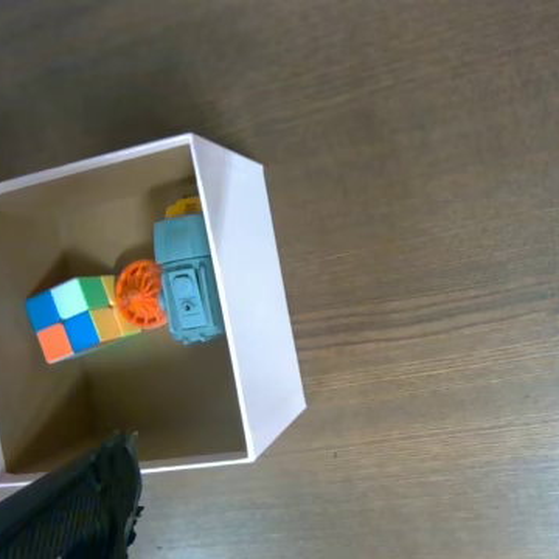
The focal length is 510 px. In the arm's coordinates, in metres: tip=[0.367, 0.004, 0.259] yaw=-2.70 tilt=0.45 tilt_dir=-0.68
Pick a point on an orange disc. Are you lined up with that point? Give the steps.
Orange disc: pixel (140, 284)
Spot straight below the gripper: (423, 318)
Error right in the picture: about -0.204 m
Error up in the picture: about 0.021 m
Picture right, in the arm's axes = (cos(yaw), sin(yaw)) = (cos(-2.70), sin(-2.70)) = (-0.904, -0.427)
Picture up, in the arm's axes = (-sin(yaw), cos(yaw)) = (0.427, -0.904)
Move = error right * picture right + error up * picture up = -0.204 * (-0.904, -0.427) + 0.021 * (0.427, -0.904) = (0.193, 0.068) m
Target = tip + move = (0.367, 0.004) + (0.193, 0.068) = (0.560, 0.072) m
Distance to move = sqrt(0.193^2 + 0.068^2) = 0.205 m
Lined up (within 0.02 m)? 0.205 >= 0.02, so no
